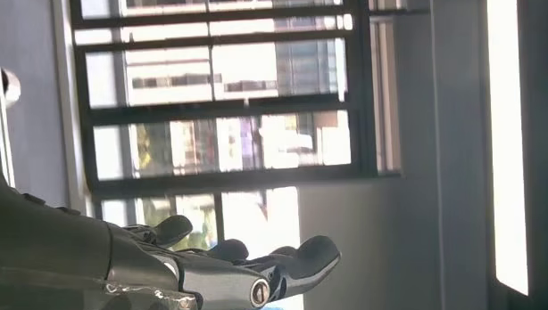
(1) Guess how far pixel (105,49) is from the lens. [feet] Answer in JSON.
Solution: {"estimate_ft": 9.6}
(2) Guess how far pixel (66,172) is from the lens. [feet] Answer in JSON.
Solution: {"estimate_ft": 8.9}
(3) Guess how far pixel (138,137) is from the lens. [feet] Answer in JSON.
Solution: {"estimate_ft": 9.6}
(4) Guess how far pixel (315,196) is from the lens. [feet] Answer in JSON.
Solution: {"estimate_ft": 9.7}
(5) Guess how far pixel (435,258) is from the lens. [feet] Answer in JSON.
Solution: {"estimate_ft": 9.6}
(6) Guess how far pixel (179,13) is from the lens. [feet] Answer in JSON.
Solution: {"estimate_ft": 9.7}
(7) What is the Euclidean distance between pixel (138,137) and pixel (66,172) (feet)? Answer in JSON.
Solution: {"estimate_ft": 1.9}
